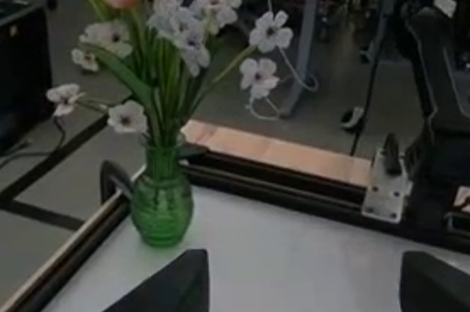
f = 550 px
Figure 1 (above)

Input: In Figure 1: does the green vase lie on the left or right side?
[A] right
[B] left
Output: B
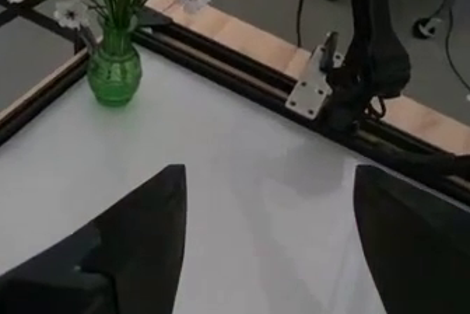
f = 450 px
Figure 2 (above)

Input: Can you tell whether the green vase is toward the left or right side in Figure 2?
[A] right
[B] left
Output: B
